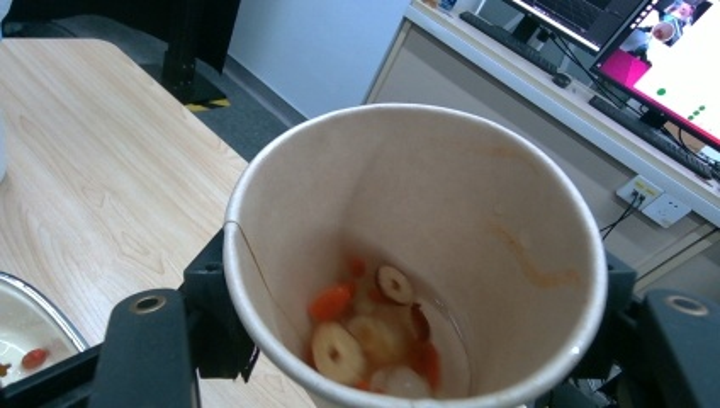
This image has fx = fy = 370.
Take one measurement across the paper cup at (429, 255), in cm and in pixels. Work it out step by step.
Physical size ≈ 7.1 cm
Opposite edges: (225, 255), (603, 255)
Size in the image = 603 - 225 = 378 px
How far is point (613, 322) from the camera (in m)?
0.070
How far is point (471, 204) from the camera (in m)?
0.108
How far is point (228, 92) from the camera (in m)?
1.730
